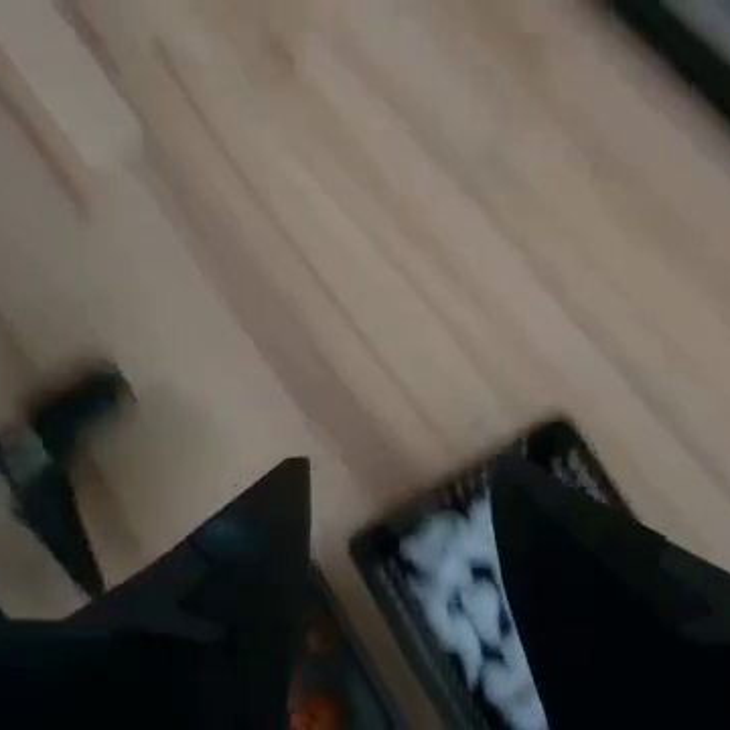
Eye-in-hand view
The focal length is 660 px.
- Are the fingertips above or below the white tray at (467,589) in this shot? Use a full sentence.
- In the shot, the fingertips are above the white tray at (467,589).
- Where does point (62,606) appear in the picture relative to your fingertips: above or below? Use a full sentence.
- In the picture, point (62,606) is below the fingertips.
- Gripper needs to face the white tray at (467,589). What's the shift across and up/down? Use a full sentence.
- You point straight at the white tray at (467,589) after moving 47 mm right and 142 mm down.
